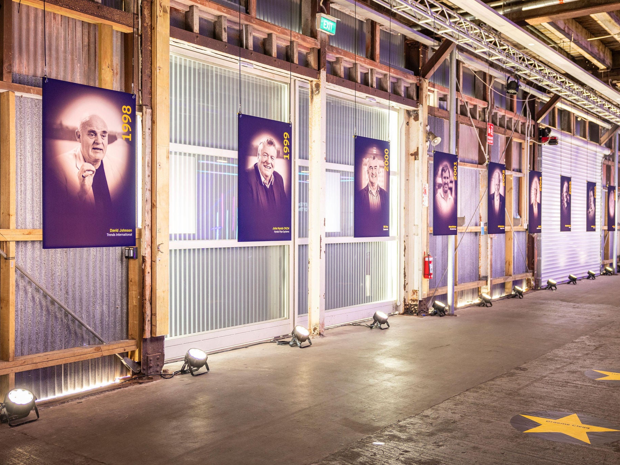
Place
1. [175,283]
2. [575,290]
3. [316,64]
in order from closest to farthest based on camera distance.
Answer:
[175,283] → [316,64] → [575,290]

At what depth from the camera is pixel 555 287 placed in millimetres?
16516

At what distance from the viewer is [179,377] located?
6633 mm

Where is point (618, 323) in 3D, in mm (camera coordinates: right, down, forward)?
(6082, 1795, 10857)

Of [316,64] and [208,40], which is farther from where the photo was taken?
[316,64]

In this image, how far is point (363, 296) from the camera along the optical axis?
1087 cm

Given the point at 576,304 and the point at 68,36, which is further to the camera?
the point at 576,304

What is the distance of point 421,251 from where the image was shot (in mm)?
11625

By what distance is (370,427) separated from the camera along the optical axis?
16.5ft

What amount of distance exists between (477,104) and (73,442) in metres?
12.0

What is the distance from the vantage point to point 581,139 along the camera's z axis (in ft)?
65.9

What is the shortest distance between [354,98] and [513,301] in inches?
281

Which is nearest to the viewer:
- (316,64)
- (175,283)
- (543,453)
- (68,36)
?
(543,453)

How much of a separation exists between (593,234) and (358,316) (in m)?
15.0

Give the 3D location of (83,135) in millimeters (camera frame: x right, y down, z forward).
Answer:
(-2364, -1016, 5854)

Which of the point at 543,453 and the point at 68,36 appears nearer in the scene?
the point at 543,453

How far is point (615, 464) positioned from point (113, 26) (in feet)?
21.2

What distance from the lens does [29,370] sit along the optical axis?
5624 millimetres

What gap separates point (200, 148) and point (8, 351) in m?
3.55

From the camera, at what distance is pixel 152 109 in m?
6.66

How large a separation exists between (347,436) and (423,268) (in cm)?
712

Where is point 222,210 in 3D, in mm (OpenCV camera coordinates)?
(-1263, -322, 8093)

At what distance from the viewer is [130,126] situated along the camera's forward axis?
6.29 metres
